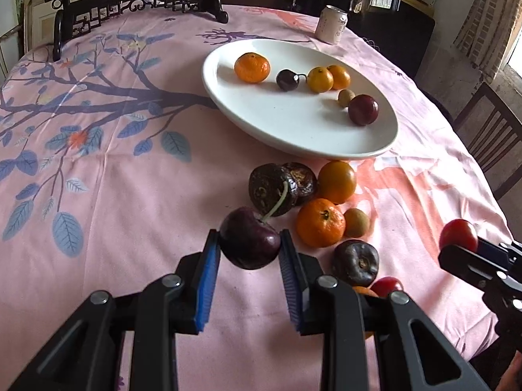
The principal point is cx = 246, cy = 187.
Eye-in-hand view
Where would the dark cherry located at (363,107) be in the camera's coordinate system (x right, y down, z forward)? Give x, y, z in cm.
(14.1, -8.1, 26.7)

